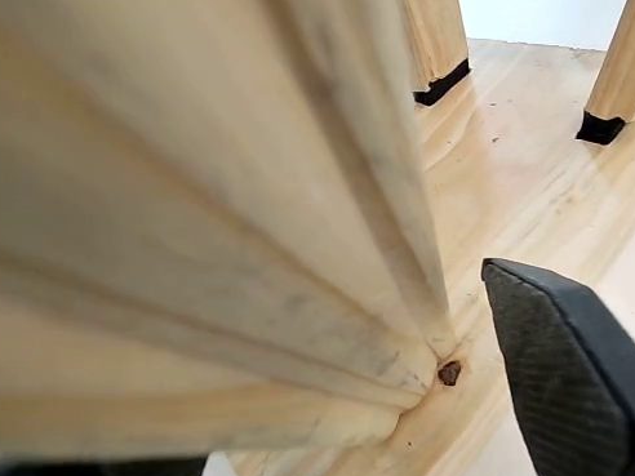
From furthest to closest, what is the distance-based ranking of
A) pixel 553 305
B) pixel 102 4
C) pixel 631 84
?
pixel 631 84, pixel 553 305, pixel 102 4

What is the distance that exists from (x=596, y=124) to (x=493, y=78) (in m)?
0.075

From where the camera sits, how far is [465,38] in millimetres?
229

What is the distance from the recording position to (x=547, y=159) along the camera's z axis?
17.1 cm

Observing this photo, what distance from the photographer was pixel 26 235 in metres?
0.047

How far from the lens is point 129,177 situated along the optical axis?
0.049 meters

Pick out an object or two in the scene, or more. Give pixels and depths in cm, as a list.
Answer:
- board (520, 182): 16.7 cm

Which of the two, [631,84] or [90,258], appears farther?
[631,84]

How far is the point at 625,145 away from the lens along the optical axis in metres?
0.164

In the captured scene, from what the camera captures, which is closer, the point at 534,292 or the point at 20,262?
the point at 20,262

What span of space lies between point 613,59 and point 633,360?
159 mm

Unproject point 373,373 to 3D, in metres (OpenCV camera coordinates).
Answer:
(0.014, 0.033, 0.092)

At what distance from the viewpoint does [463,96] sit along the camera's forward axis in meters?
0.224

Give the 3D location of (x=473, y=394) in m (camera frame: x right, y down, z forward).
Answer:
(0.047, 0.047, 0.113)

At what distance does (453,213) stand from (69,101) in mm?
152

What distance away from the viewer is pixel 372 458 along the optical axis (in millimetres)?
113

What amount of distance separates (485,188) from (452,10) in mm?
117

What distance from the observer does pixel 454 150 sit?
7.75 inches
